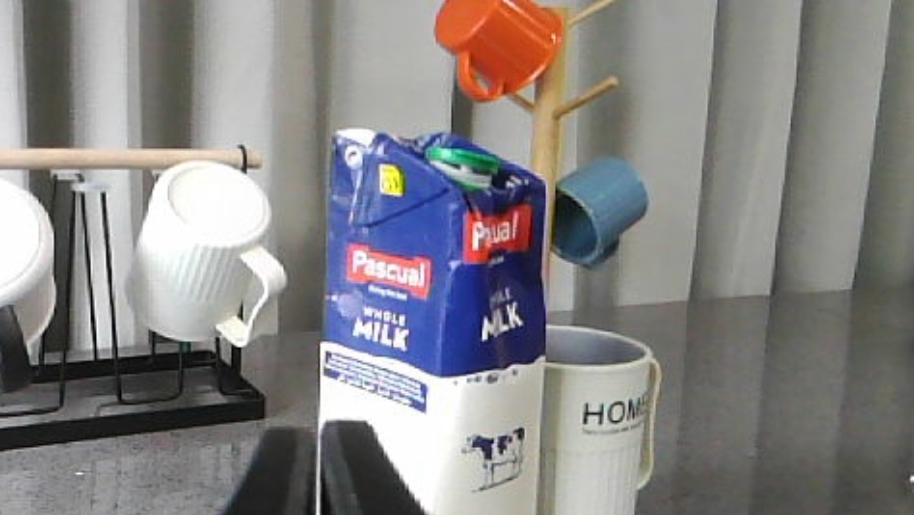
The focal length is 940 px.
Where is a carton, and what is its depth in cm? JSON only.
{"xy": [432, 352], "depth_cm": 36.9}
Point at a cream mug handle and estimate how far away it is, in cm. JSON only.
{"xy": [268, 272], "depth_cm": 56.5}
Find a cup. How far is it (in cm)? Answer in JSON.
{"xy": [604, 379], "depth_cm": 42.9}
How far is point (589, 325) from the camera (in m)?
0.919
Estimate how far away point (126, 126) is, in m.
0.749
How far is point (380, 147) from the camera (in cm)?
38.9
